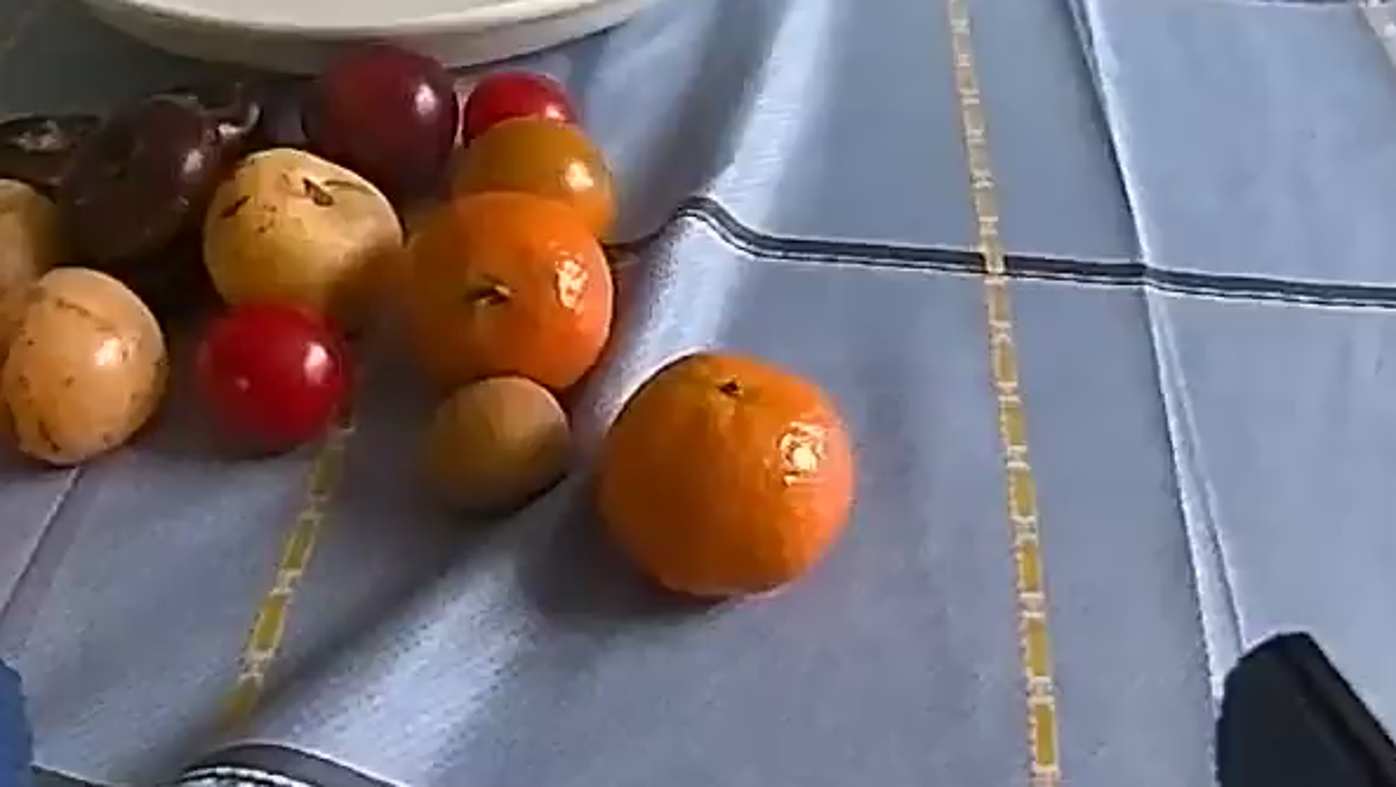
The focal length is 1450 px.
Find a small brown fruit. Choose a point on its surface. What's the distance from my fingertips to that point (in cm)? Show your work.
Where the fingertips would meet: pixel (628, 648), depth: about 12.9 cm
Small brown fruit: pixel (495, 444), depth: about 28.7 cm
Ahead = object depth - fingertip depth = 28.7 - 12.9 = 15.8 cm
Right of the fingertips: about -2.5 cm
Down from the fingertips: about 0.2 cm
Distance = sqrt(ahead^2 + right^2 + down^2) = sqrt(15.8^2 + (-2.5)^2 + 0.2^2) = 16.0 cm
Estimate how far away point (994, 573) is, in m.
0.284
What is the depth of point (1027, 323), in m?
0.345
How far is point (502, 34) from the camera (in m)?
0.400
